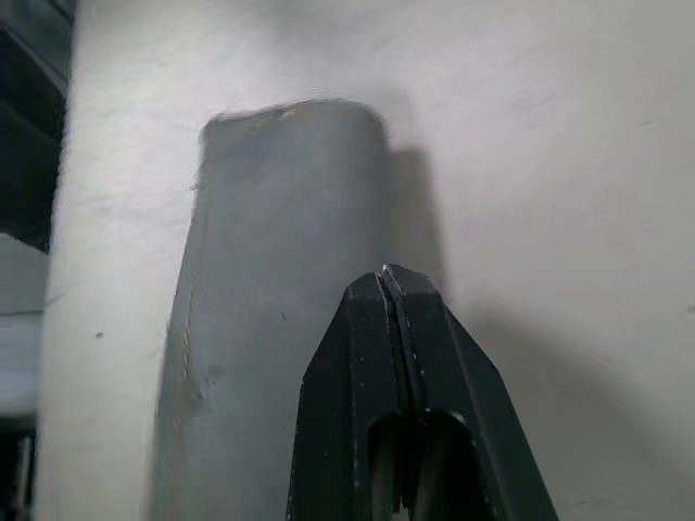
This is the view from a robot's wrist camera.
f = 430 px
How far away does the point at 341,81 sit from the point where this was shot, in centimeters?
Close to 16.6 cm.
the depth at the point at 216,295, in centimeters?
About 11.1 cm.
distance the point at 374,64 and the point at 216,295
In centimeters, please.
I'd say 10.9 cm.
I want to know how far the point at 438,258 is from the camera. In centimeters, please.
Approximately 12.5 cm.
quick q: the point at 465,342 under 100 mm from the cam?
Yes.
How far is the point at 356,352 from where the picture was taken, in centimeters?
Close to 6.6 cm.
